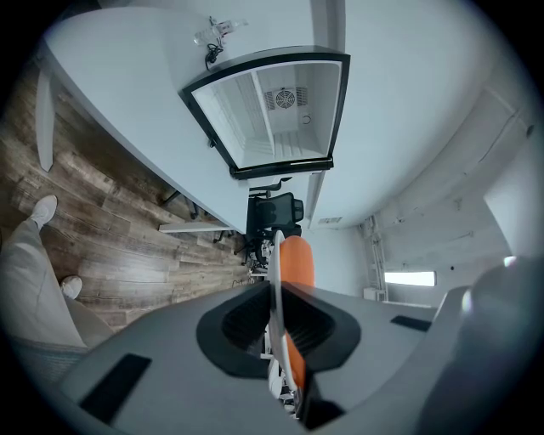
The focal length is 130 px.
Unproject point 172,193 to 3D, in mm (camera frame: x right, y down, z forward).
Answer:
(-895, -218, 970)

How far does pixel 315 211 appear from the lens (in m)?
2.535

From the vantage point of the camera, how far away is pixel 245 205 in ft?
2.505

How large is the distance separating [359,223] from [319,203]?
6.108ft

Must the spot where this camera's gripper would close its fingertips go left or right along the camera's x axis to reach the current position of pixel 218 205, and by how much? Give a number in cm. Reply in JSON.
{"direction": "left", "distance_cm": 22.5}

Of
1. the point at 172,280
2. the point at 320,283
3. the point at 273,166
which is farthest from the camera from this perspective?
the point at 320,283

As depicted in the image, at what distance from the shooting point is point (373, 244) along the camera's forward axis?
2572 mm

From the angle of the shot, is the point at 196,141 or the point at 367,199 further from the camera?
the point at 367,199

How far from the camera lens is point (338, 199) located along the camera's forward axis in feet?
6.857

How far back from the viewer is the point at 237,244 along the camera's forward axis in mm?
2162

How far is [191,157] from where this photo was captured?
339 mm

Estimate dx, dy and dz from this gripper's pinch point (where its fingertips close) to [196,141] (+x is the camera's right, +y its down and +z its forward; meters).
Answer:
(-0.264, -0.310, 0.247)

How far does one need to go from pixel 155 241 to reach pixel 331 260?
3583 millimetres

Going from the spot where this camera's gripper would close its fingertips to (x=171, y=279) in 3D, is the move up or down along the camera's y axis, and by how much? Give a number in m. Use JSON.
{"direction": "down", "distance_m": 0.496}

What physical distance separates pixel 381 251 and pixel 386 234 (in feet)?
1.436

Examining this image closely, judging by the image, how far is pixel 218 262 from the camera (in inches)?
63.57

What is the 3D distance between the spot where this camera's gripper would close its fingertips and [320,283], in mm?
3569

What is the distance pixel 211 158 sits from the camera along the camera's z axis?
1.455 ft

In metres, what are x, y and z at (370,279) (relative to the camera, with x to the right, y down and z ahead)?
(2.570, 1.634, 2.735)

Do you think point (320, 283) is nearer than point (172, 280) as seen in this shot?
No

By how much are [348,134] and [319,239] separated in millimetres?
2898

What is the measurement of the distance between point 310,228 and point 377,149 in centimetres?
274.5

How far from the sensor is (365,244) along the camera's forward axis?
3031mm

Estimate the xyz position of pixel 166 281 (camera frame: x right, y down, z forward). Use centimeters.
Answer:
(-90.7, 54.5, 83.6)

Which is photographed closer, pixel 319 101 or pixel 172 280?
pixel 319 101

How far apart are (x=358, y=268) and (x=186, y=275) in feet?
12.278

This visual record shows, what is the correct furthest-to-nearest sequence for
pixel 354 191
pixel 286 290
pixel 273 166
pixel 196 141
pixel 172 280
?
1. pixel 354 191
2. pixel 172 280
3. pixel 273 166
4. pixel 196 141
5. pixel 286 290
